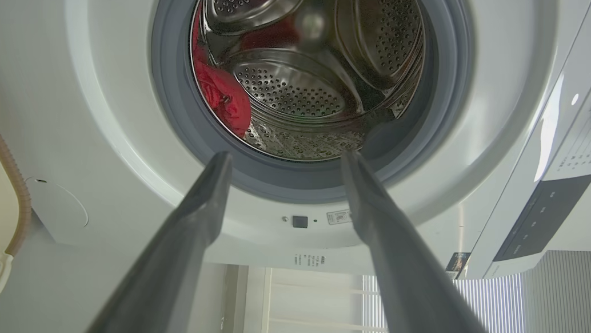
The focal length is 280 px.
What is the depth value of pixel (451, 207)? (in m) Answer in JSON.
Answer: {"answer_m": 0.372}
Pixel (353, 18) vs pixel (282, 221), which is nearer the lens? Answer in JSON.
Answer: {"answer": "pixel (282, 221)"}
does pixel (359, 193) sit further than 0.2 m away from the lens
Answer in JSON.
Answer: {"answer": false}
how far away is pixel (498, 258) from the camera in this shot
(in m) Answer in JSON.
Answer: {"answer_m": 0.428}
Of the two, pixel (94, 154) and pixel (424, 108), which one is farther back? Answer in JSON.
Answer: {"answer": "pixel (94, 154)"}
